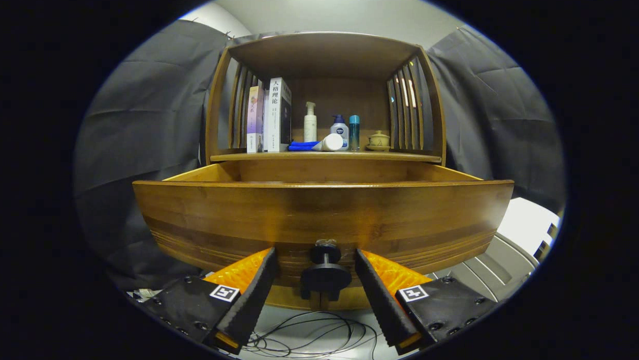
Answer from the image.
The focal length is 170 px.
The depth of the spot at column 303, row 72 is 52.2 cm.
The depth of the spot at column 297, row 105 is 61.2 cm.
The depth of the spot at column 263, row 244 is 14.1 cm.
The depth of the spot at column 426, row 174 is 31.7 cm.
